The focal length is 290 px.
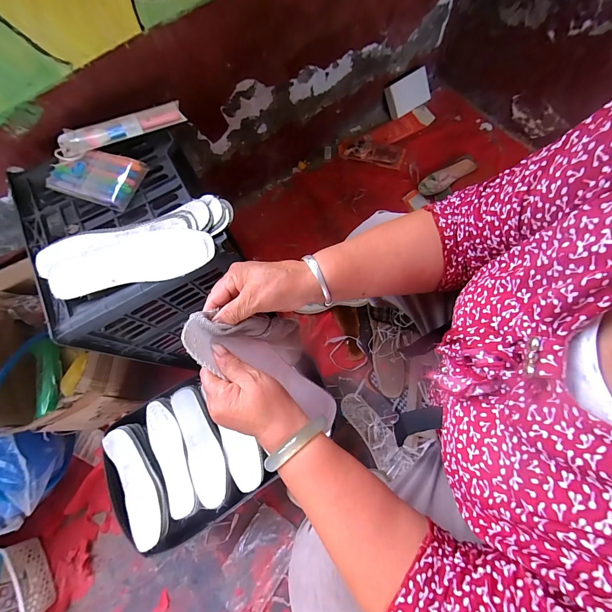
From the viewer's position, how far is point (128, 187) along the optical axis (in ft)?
1.514

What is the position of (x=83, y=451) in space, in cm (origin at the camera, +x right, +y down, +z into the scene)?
(-61.1, 40.1, 79.9)

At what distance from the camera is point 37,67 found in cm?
48.9

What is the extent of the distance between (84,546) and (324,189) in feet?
3.987

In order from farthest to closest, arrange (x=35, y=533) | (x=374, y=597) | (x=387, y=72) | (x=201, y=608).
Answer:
(x=387, y=72) > (x=35, y=533) > (x=201, y=608) > (x=374, y=597)

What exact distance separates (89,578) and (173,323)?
0.717 meters

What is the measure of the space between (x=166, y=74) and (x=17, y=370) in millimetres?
748

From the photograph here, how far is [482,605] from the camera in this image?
0.651ft

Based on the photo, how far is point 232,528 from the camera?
717 millimetres

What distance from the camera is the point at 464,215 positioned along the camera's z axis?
313mm

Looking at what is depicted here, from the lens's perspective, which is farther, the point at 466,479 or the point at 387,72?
the point at 387,72

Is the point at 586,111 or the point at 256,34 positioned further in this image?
the point at 586,111

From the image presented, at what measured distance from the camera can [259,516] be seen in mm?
729

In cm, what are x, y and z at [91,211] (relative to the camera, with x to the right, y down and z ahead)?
(-34.3, -15.2, 46.5)

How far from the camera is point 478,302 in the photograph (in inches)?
11.09

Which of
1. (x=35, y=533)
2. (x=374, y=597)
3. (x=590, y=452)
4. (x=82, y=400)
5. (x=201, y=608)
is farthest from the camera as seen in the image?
(x=35, y=533)

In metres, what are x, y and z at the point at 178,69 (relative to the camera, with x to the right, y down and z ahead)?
(-0.269, -0.500, 0.615)

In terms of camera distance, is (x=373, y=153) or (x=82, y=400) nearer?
(x=82, y=400)

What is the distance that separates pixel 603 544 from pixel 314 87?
3.408ft

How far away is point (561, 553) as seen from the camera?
180mm

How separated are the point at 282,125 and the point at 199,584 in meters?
1.243

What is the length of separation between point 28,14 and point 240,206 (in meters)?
0.585

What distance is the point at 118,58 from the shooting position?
1.781 feet
